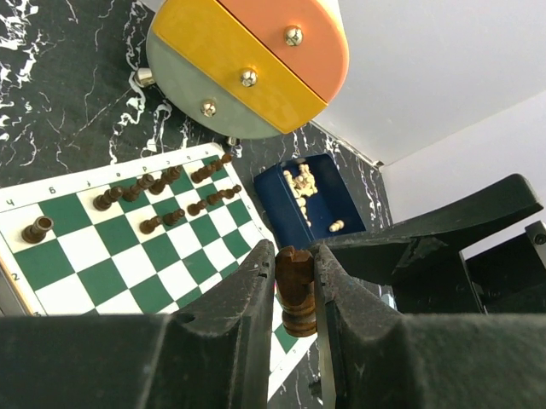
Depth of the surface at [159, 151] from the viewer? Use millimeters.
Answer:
about 485 millimeters
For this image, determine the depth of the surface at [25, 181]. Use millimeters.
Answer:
about 357 millimeters
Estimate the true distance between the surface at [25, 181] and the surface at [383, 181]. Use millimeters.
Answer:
about 857 millimeters
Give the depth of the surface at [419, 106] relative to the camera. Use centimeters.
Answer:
about 85.4 centimeters
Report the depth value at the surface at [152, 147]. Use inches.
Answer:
about 18.9 inches
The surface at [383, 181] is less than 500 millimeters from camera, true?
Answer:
no
